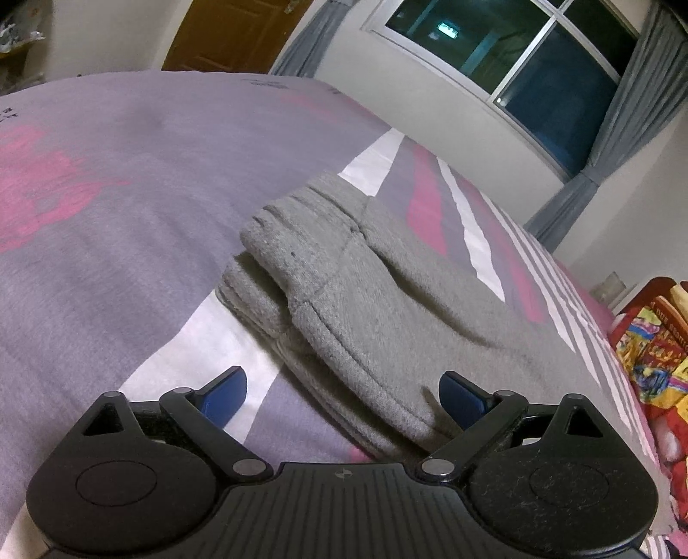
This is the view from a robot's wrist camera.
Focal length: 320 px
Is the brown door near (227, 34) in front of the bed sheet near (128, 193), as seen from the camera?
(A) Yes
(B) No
B
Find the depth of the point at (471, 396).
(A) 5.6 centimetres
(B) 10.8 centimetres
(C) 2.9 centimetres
B
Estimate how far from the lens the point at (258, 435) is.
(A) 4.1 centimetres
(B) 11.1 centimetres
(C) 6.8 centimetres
B
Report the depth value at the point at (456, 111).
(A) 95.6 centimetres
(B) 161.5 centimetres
B
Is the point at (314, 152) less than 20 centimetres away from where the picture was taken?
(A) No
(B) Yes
A
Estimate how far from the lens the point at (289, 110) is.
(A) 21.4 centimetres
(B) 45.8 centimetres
B
